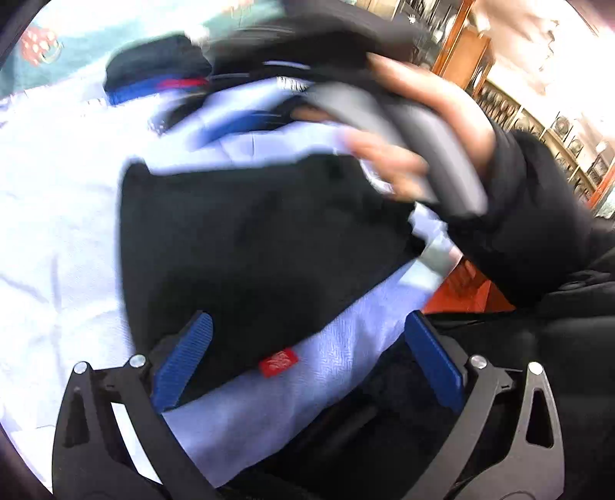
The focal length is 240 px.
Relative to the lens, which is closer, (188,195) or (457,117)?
(457,117)

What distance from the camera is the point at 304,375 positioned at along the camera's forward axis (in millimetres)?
131

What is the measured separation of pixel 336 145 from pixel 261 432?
1.392ft

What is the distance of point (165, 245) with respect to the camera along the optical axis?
17.1cm

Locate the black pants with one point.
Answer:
(250, 246)

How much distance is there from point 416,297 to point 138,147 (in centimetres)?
39.4

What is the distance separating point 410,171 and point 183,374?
0.14m

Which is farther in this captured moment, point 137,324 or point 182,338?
point 137,324

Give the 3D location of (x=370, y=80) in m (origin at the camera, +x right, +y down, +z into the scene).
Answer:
(0.034, -0.089, 0.102)

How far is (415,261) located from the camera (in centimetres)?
22.3

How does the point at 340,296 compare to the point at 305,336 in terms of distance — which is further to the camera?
the point at 340,296

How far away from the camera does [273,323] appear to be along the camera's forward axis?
15.3 centimetres

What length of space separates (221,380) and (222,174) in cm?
20.1

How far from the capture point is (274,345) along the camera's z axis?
141mm

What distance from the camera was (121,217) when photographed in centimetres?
17.1

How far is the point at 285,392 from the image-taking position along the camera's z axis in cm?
12.2

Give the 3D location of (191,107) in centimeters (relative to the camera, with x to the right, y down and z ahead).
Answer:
(-7.0, -8.3, 11.3)

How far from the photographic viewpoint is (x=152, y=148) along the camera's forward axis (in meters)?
0.26
